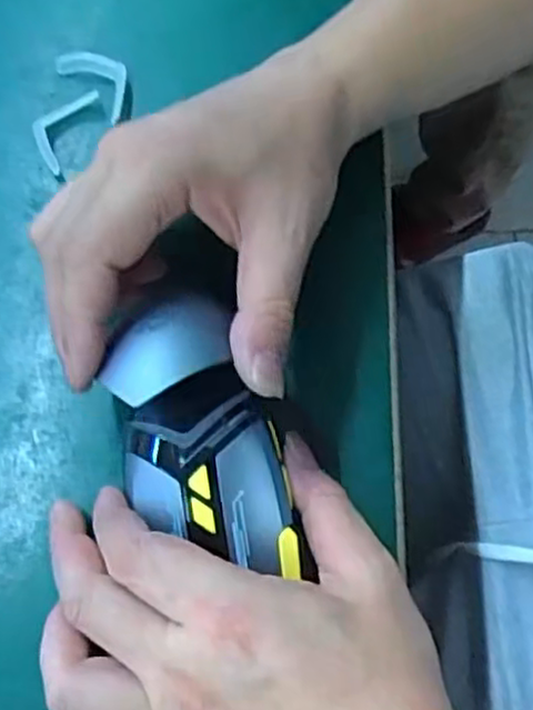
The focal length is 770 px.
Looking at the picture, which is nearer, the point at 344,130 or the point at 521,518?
the point at 344,130

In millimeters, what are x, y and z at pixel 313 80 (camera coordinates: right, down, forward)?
(18, -107, 308)

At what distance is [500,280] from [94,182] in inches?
11.70

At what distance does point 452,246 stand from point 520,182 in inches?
5.20

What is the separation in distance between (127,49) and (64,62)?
1.25 inches

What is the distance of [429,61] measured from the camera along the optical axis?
0.330 meters

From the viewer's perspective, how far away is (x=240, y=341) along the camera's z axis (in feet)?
0.905

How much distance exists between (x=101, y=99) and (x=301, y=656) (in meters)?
0.283

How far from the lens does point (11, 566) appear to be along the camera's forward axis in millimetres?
306

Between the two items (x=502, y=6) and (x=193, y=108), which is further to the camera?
(x=502, y=6)

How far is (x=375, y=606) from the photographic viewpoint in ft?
0.836

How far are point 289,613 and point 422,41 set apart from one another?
0.775ft

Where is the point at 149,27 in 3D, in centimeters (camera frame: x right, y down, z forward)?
(-6.0, -16.8, 40.3)

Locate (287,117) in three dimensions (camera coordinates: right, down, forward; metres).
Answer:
(0.007, -0.088, 0.293)

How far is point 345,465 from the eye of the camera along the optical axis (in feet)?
1.012

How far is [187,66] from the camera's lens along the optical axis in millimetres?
409

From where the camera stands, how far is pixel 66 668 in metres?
0.256

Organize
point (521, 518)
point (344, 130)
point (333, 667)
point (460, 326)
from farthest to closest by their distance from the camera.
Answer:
point (460, 326) > point (521, 518) > point (344, 130) > point (333, 667)

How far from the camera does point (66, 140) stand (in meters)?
0.375

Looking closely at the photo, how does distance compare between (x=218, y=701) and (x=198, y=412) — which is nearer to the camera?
(x=218, y=701)

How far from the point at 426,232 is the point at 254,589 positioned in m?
0.882

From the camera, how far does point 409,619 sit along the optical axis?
0.259m

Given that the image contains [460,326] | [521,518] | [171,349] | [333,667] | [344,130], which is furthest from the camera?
[460,326]
